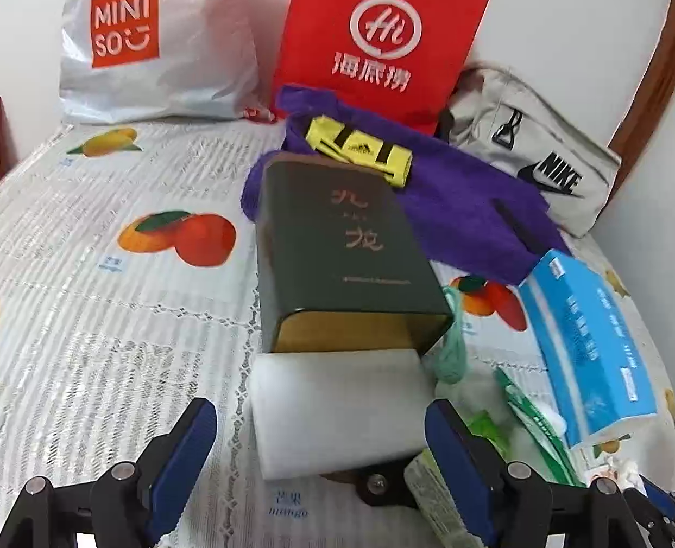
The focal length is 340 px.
the dark green box at pixel 348,247 camera depth (metres): 0.146
estimated depth of pixel 369,530 (metres): 0.116
estimated depth of pixel 556,171 (metres): 0.408
the purple towel at pixel 462,204 depth from viewpoint (metres): 0.359
distance camera to the light green pack at pixel 440,497 (metres): 0.109
